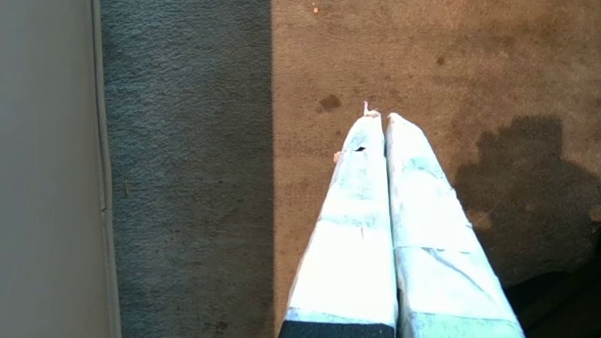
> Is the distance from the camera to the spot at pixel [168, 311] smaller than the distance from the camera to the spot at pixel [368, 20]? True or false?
False
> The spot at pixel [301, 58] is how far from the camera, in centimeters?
Approximately 54.6 cm.
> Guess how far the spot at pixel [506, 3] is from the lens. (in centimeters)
Approximately 50.2 cm.
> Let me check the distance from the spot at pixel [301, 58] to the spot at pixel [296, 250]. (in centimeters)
24.4 cm
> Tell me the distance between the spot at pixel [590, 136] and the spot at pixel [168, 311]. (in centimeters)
roughly 58.9 cm
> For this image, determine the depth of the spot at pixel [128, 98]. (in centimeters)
The spot at pixel [128, 98] sits about 58.1 cm away.
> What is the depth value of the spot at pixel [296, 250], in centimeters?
About 59.9 cm from the camera.
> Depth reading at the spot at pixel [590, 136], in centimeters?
About 52.2 cm.
